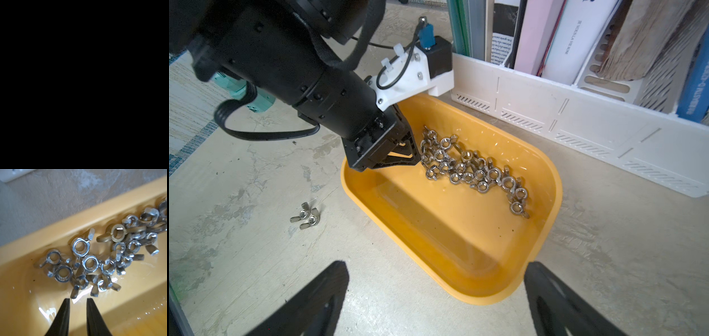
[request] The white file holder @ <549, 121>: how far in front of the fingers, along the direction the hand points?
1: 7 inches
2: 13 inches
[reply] 1
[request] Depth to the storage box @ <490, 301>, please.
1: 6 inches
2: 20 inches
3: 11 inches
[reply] 1
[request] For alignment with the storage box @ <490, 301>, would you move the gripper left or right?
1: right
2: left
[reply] 1
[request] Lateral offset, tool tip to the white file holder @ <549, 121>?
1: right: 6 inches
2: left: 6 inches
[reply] 1
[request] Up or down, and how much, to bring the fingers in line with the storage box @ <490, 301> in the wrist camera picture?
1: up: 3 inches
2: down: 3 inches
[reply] 2
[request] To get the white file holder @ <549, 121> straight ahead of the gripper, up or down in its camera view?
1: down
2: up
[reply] 2
